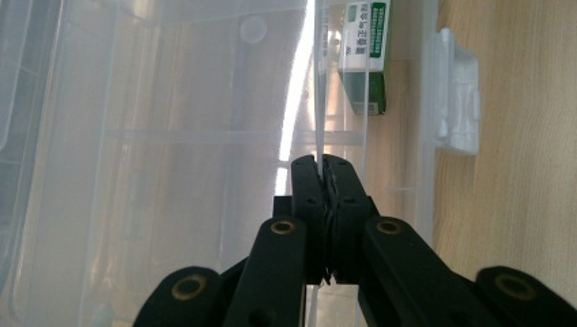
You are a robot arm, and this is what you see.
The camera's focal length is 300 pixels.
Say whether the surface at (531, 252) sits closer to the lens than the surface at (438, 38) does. No
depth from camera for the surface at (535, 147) Around 9.0 inches
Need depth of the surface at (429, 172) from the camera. Around 6.7 inches
